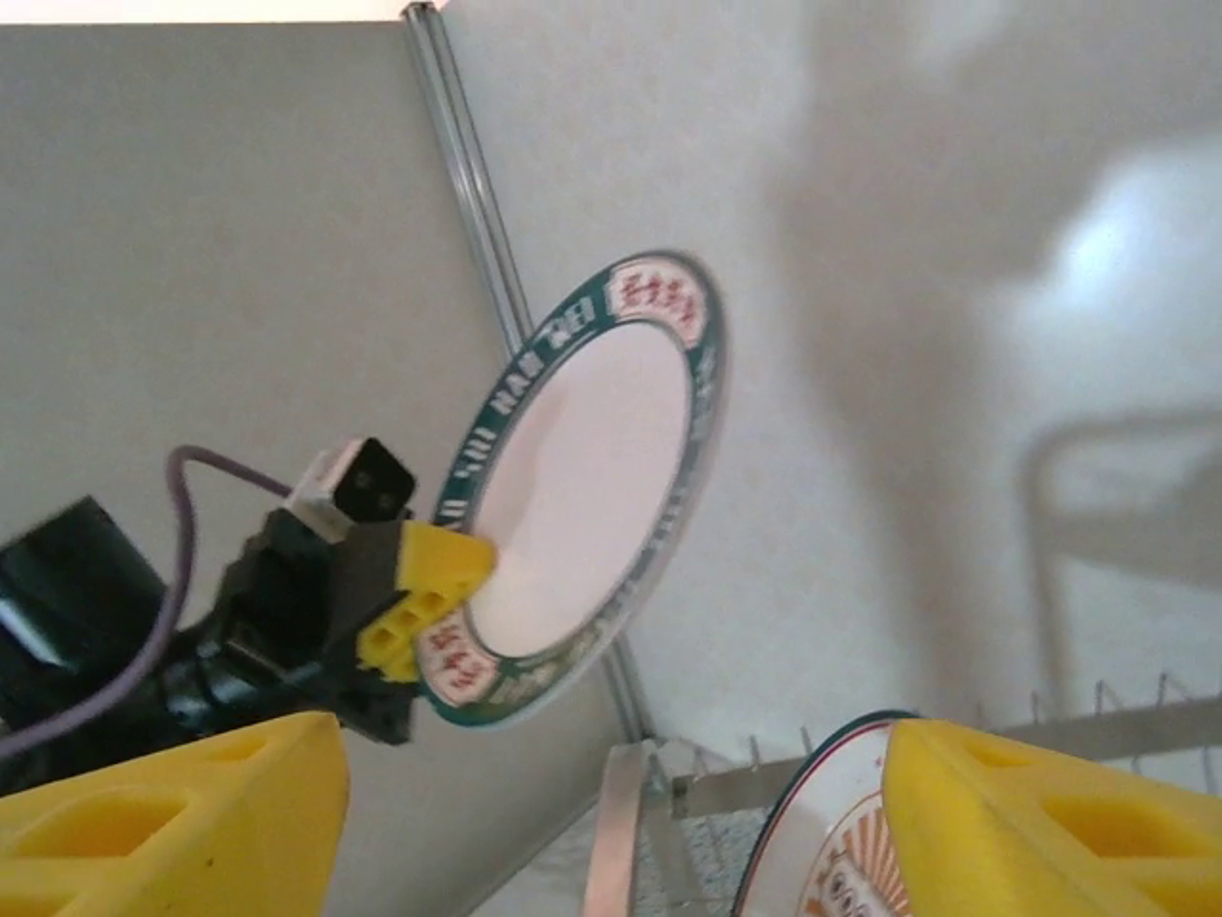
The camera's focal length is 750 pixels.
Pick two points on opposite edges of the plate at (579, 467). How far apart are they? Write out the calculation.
True size ≈ 17.1 cm
Edge pixels: (463, 724), (678, 253)
Apparent size = √((678 − 463)² + (724 − 253)²) = 518 px
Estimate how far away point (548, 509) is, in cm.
28.7
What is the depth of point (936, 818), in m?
0.079
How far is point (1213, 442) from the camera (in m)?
0.425
